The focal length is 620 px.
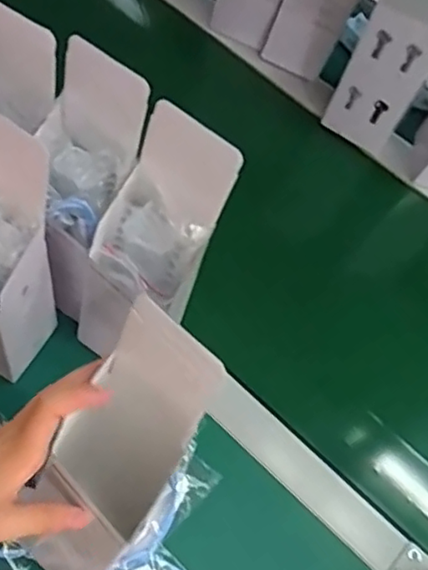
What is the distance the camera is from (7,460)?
33.6cm

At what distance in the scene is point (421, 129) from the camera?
28.37 inches

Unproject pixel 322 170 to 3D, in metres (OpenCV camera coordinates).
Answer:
(0.130, -0.143, 0.825)

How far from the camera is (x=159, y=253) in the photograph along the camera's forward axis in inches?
17.37

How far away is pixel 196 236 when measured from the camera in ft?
1.372

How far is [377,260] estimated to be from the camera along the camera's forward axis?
871 mm

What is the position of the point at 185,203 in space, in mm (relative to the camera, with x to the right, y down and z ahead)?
(-22, -55, 428)

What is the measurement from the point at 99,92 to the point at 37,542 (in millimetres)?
362

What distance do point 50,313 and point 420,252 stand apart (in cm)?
50.8

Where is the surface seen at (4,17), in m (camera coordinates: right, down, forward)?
(-0.145, -0.183, 0.417)

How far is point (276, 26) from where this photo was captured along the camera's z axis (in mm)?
707

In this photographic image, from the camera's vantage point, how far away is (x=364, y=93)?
66.7 centimetres

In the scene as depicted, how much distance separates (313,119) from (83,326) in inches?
15.23

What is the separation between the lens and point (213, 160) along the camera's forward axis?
40.0 centimetres

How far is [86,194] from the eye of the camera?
0.435 m
